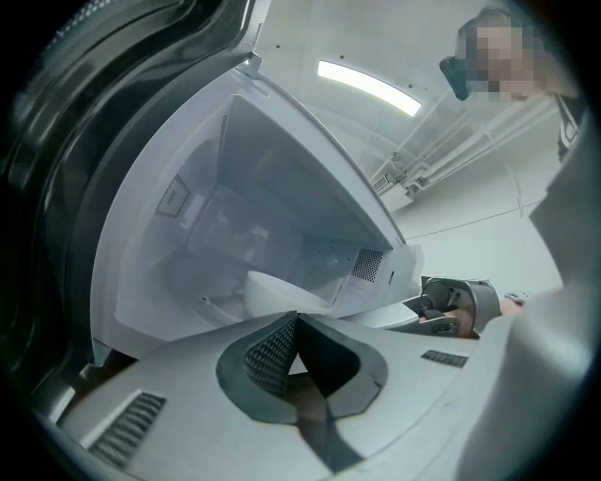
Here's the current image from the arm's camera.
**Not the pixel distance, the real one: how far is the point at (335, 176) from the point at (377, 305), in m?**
0.211 m.

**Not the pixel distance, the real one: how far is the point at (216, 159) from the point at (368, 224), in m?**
0.219 m.

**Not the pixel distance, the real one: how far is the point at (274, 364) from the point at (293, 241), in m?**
0.343 m.

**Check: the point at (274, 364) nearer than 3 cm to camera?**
No.

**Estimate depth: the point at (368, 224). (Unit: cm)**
17.9 cm.

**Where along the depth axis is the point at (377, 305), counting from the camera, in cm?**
20.6 cm.

